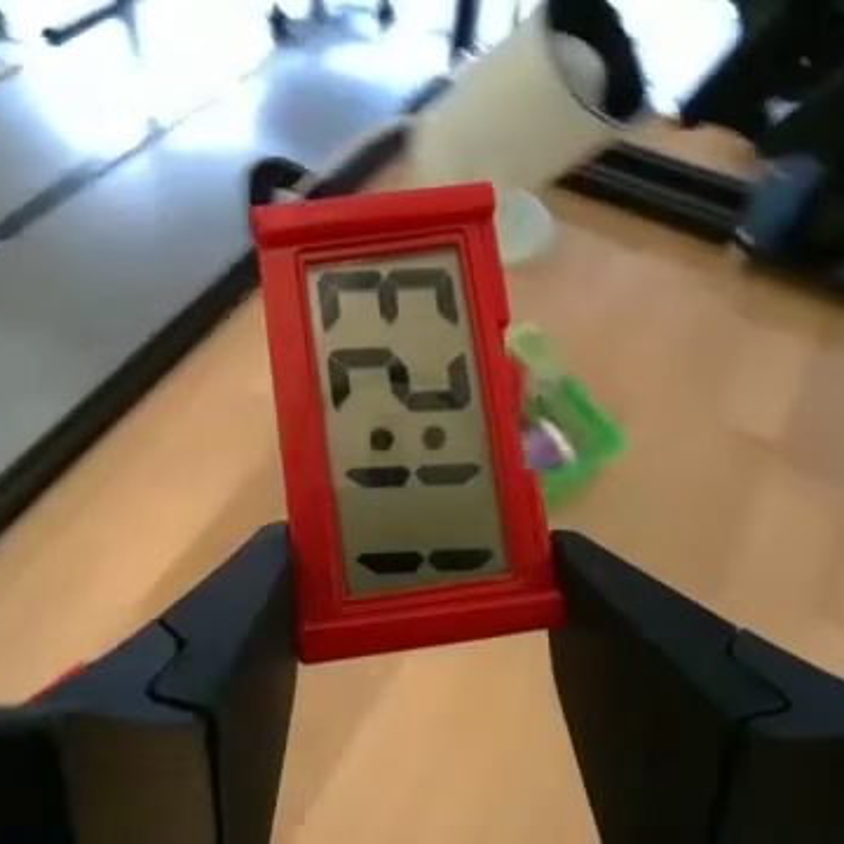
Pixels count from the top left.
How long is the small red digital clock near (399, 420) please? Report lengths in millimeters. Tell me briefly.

Lengthwise, the small red digital clock near (399, 420) comes in at around 58 mm.

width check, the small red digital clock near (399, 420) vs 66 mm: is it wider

No.

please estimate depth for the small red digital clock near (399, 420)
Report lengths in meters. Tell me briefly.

The small red digital clock near (399, 420) is at a depth of 0.099 m.

